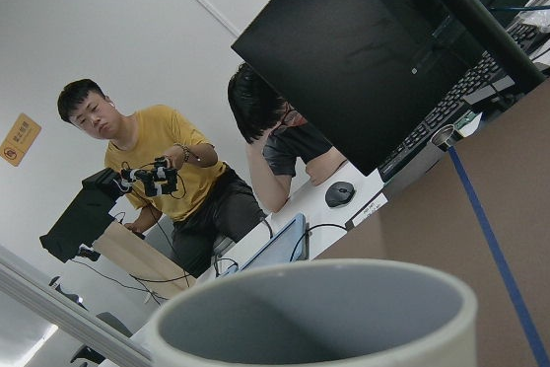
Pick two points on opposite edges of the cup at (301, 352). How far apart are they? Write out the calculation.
True span ≈ 7.5 cm
Edge pixels: (151, 352), (474, 352)
Span in the image = 474 - 151 = 323 px
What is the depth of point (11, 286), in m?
0.927
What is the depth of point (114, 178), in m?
1.607
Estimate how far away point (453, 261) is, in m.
0.527
